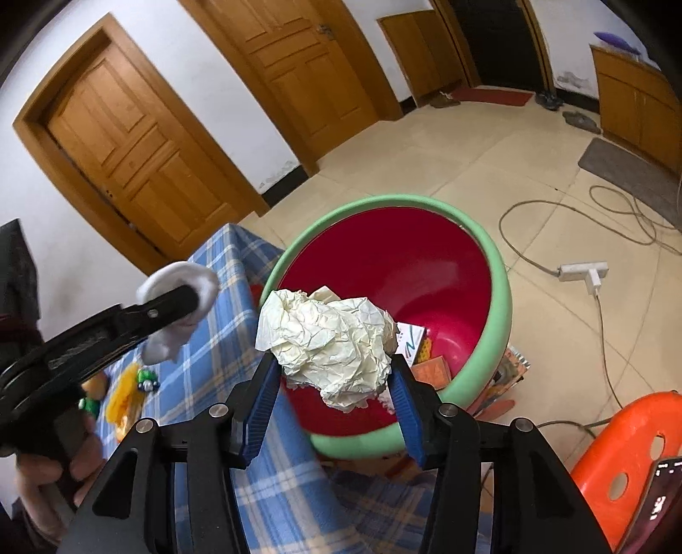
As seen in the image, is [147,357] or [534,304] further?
[534,304]

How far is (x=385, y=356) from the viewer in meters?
0.108

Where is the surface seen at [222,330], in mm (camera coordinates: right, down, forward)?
(-110, 38, 240)

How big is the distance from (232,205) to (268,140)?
1.868 feet

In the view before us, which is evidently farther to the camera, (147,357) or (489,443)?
(147,357)

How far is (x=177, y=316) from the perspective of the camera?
141 mm

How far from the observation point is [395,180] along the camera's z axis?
1247 millimetres

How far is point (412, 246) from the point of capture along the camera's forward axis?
0.284 meters

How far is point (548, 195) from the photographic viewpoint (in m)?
0.735

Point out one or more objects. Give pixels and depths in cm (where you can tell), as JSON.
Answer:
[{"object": "orange stool", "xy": [631, 443]}, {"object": "power strip", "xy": [584, 273]}, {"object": "crumpled paper ball", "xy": [333, 341], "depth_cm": 10.4}]

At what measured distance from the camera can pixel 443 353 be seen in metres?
0.376

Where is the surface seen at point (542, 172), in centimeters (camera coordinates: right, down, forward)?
(92.2, -53.0, 80.8)

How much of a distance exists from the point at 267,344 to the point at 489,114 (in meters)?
2.013

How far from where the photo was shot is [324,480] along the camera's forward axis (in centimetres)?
12.6

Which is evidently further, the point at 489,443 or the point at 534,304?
the point at 534,304

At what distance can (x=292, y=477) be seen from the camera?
126mm

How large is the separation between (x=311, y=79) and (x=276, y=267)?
195.9cm

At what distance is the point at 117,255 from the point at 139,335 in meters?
1.847
